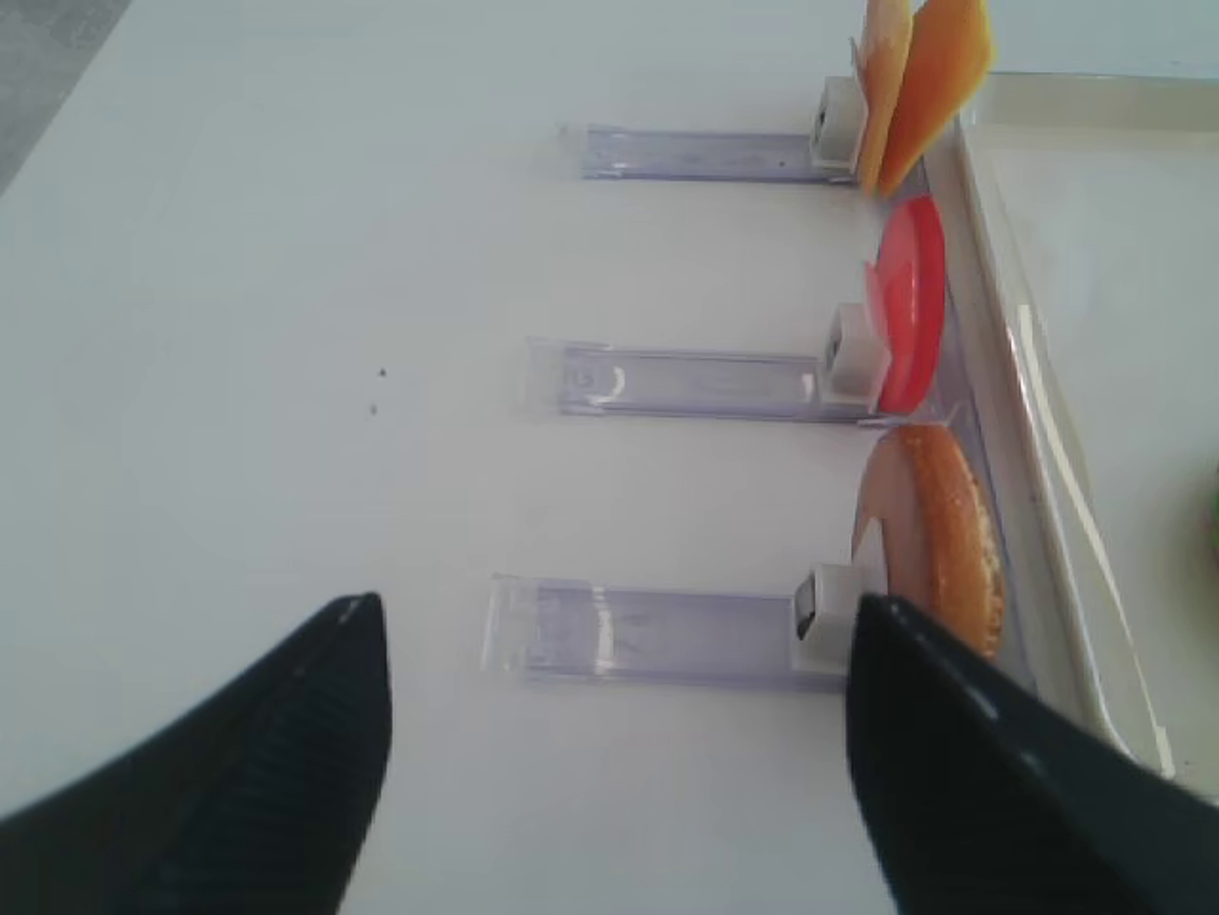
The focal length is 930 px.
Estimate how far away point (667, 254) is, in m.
0.474
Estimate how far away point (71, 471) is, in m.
0.409
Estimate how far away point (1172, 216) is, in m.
0.465
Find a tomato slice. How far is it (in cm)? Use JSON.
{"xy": [907, 267], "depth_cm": 35.0}
